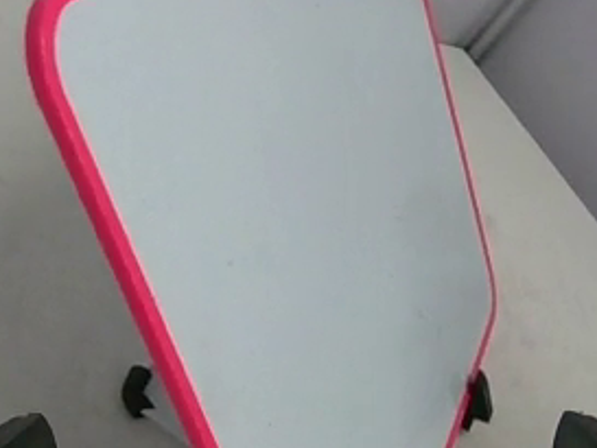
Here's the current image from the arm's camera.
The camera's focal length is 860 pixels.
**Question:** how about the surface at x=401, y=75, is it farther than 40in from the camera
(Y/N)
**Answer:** N

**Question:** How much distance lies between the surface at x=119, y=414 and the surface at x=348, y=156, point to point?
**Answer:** 6.0in

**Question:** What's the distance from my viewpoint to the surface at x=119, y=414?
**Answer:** 14.9in

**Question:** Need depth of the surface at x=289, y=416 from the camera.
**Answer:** 11.6in

